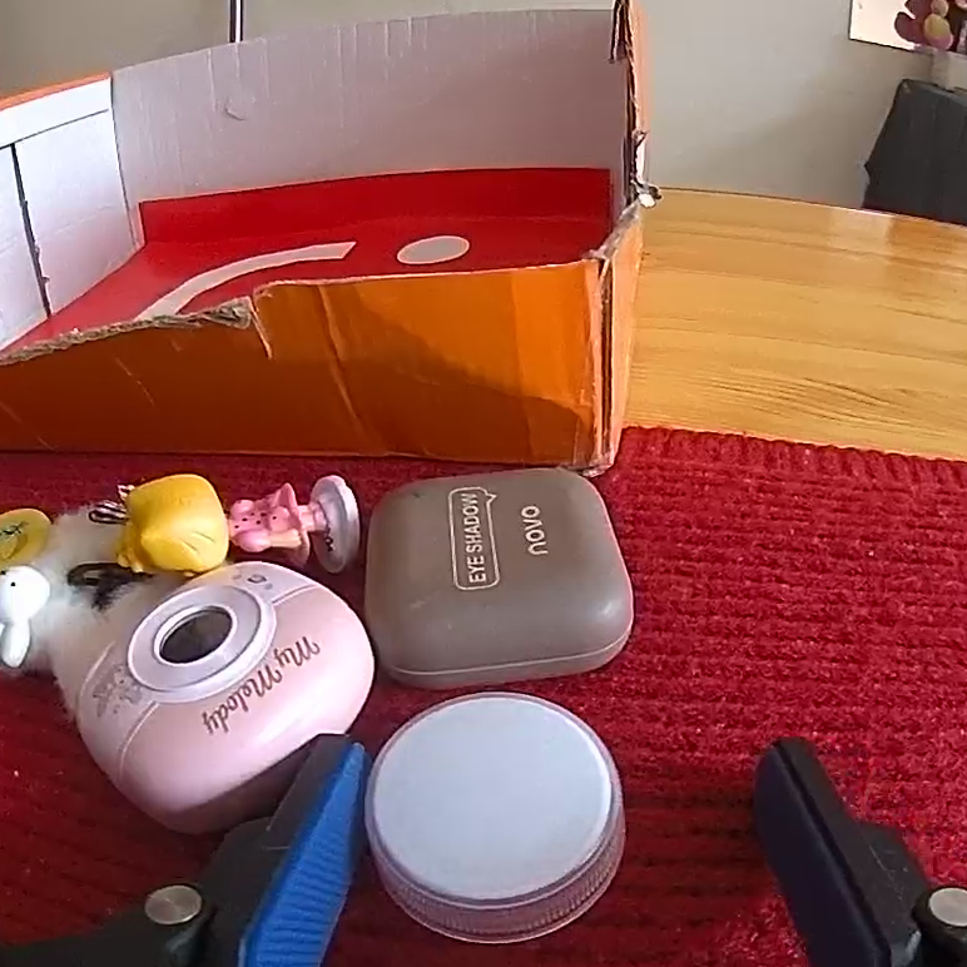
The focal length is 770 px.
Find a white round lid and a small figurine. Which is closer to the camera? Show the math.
White round lid: at (491, 808), depth ≈ 10.5 cm
Small figurine: at (276, 520), depth ≈ 14.8 cm
Depths: 10.5 < 14.8
Closer to the camera: white round lid
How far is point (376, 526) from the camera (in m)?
0.15
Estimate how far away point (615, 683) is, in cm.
14.1
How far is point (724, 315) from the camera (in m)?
0.29
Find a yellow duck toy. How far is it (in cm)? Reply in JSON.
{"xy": [178, 531], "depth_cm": 13.2}
